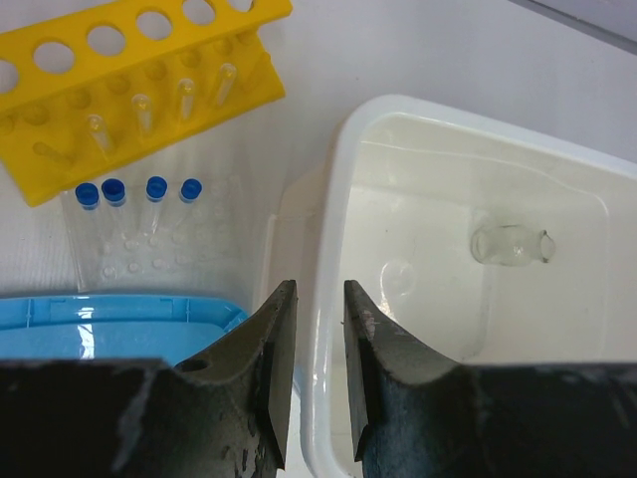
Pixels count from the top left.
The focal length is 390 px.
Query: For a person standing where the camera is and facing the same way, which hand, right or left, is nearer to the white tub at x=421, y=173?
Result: right
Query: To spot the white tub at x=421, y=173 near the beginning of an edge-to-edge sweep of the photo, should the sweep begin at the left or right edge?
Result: right
